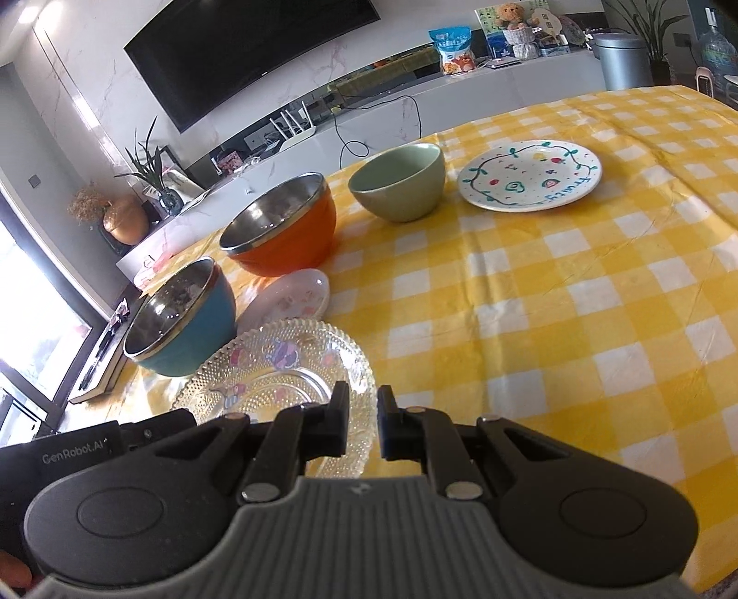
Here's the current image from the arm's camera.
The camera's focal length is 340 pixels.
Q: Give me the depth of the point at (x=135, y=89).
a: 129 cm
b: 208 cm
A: a
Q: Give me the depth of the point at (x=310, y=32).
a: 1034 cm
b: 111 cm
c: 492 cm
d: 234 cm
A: b
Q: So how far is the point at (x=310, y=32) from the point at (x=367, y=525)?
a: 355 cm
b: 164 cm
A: b
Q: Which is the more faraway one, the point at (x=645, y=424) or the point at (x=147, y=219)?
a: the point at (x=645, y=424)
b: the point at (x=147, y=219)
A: b
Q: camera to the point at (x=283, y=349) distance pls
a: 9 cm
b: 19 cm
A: b
